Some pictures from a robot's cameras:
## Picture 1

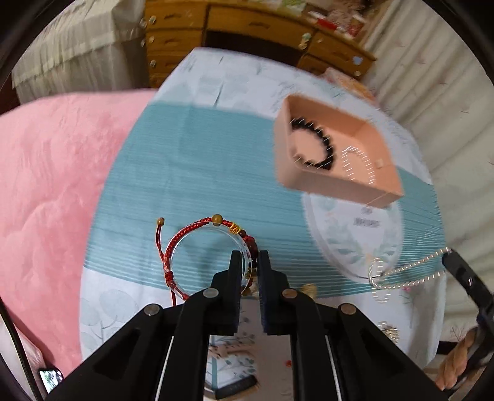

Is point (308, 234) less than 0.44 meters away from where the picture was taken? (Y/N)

Y

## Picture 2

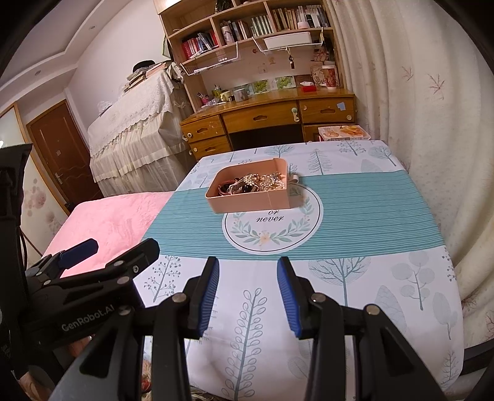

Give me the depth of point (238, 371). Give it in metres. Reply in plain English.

0.177 meters, roughly.

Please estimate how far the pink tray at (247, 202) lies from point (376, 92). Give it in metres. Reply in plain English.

It comes to 0.853 meters.

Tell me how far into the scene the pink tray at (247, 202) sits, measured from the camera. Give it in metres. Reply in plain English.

Somewhere near 0.380 meters.

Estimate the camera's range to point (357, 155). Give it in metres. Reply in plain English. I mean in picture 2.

It's 0.446 meters away.

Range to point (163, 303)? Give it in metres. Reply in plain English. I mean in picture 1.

0.144 meters from the camera.

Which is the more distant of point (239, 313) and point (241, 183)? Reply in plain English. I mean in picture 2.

Point (241, 183) is further away.

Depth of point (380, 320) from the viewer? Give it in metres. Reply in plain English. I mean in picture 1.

Looks like 0.175 meters.

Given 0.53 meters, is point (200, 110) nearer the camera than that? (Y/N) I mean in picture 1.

Y

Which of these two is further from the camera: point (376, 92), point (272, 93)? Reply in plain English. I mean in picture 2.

point (272, 93)

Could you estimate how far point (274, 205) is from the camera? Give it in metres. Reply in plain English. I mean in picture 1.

Approximately 0.199 meters.

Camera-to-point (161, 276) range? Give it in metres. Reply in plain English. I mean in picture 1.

About 0.152 meters.

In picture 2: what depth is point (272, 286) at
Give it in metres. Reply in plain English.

Somewhere near 0.261 meters.

